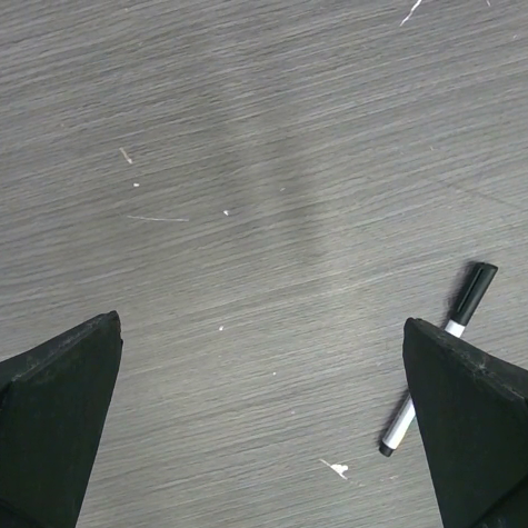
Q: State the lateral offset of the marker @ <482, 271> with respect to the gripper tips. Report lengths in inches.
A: Probably 5.2 inches to the right.
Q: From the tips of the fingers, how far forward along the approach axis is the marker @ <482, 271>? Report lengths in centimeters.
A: 10.5 centimeters from the fingertips.
